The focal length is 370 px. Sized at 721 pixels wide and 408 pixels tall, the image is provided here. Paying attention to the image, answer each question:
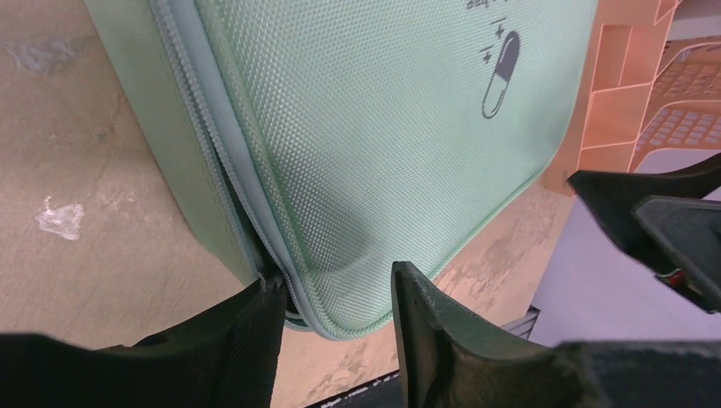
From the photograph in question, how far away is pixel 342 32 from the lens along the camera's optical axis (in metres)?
0.108

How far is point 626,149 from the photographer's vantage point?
1.624ft

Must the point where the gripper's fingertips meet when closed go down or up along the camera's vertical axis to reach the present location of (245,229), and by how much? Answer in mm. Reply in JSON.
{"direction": "up", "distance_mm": 18}

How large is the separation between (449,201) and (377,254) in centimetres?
5.1

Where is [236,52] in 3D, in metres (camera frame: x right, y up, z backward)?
(-0.033, 0.039, -0.092)

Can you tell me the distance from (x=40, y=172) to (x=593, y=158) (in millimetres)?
586

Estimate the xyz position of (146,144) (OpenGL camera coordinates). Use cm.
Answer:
(-10.5, 3.0, -17.4)

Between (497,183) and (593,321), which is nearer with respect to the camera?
(497,183)

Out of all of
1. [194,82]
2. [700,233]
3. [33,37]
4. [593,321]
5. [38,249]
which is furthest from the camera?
[593,321]

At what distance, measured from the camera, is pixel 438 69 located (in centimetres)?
14.3

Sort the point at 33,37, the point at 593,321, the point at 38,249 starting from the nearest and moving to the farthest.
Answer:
1. the point at 33,37
2. the point at 38,249
3. the point at 593,321

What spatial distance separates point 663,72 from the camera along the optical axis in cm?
58.4

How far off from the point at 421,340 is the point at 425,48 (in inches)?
3.99

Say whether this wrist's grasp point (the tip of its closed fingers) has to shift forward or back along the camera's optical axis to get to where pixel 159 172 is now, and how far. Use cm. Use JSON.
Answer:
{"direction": "forward", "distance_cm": 3.4}

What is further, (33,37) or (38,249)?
(38,249)

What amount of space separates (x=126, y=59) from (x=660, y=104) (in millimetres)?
663

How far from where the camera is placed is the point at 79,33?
0.144 metres

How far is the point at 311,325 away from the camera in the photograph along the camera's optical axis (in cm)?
14.1

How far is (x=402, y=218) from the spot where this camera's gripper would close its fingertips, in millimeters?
32

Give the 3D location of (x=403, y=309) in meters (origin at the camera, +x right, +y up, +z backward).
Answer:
(0.013, -0.036, -0.128)

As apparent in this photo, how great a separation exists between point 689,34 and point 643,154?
0.222 meters

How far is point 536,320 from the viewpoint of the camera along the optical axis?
79.6 centimetres

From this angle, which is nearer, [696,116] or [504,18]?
[504,18]

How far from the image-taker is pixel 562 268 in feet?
2.472

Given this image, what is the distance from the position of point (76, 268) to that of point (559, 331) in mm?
837

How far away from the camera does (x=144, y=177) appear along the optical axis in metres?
0.178

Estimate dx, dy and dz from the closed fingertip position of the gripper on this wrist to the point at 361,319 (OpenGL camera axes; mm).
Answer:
(6, -23, -9)
